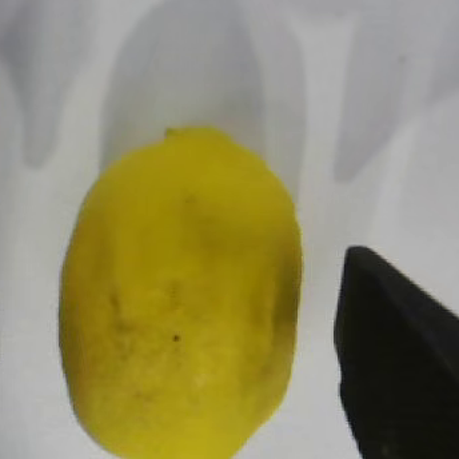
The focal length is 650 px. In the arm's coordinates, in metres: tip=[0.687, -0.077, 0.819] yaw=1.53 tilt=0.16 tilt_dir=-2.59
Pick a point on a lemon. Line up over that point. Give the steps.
Lemon: at (180, 302)
Where the gripper would land: (160, 294)
Gap right in the image ≈ 0.005 m
Gap up in the image ≈ 0.005 m
Image right, in the arm's axes = (cos(yaw), sin(yaw)) = (cos(1.53), sin(1.53)) = (0.041, 0.999)
Image up, in the arm's axes = (-sin(yaw), cos(yaw)) = (-0.999, 0.041)
Move = gap right × image right + gap up × image up = 0.005 × (0.041, 0.999) + 0.005 × (-0.999, 0.041) = (-0.005, 0.005) m
Goal = tip + move = (0.687, -0.077) + (-0.005, 0.005) = (0.682, -0.072) m
Length of the move = √((-0.005)² + 0.005²) = 0.007 m
Lined up to begin with (within 0.02 m)? 0.007 < 0.02, so yes
